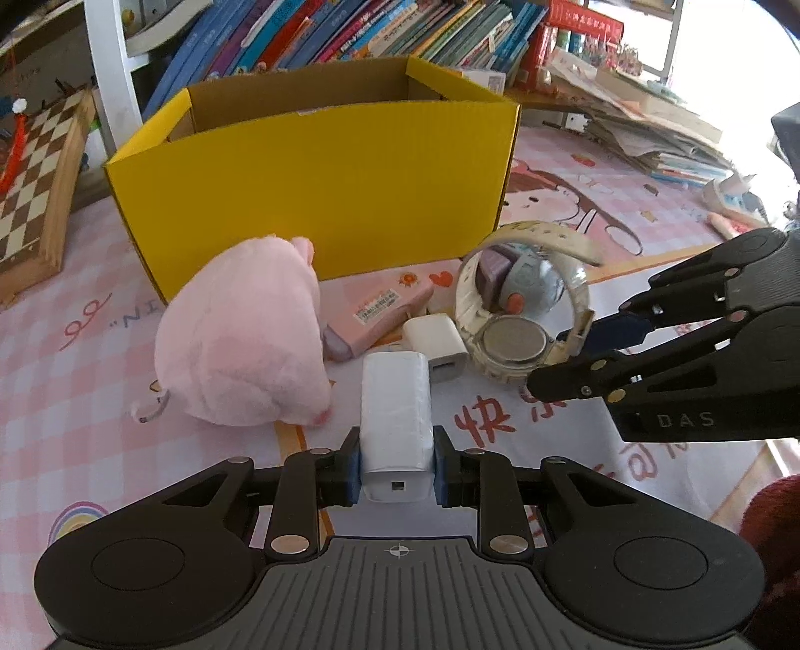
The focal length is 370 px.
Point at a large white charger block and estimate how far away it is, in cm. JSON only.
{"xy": [397, 425], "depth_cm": 12.4}
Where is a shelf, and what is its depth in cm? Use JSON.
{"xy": [349, 35], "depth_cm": 38.9}
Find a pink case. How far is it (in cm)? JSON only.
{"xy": [385, 312], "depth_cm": 21.0}
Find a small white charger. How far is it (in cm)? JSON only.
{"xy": [437, 344], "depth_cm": 18.7}
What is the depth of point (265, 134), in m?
0.157
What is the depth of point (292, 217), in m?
0.202
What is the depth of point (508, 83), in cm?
53.0
